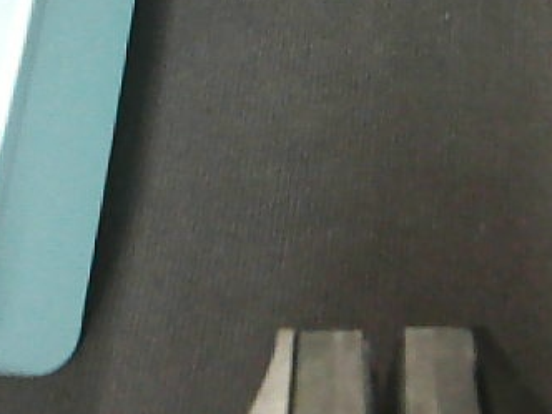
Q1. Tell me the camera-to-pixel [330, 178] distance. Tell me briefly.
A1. Somewhere near 297 mm.

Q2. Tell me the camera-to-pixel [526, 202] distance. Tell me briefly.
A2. Somewhere near 286 mm.

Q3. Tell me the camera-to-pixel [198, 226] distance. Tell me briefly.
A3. Somewhere near 299 mm.

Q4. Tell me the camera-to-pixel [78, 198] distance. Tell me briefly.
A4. Somewhere near 279 mm.

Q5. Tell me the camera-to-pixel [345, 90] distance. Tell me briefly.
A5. Somewhere near 309 mm.

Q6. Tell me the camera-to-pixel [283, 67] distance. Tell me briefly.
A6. Somewhere near 318 mm.

